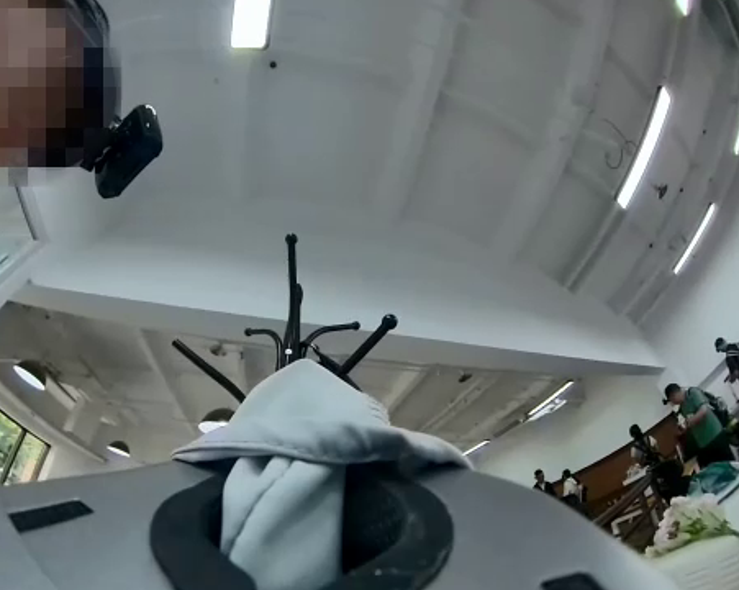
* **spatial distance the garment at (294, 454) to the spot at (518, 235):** 3.49m
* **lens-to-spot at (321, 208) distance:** 2.41m
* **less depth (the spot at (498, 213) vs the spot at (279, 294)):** the spot at (279, 294)
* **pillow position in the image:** not in frame
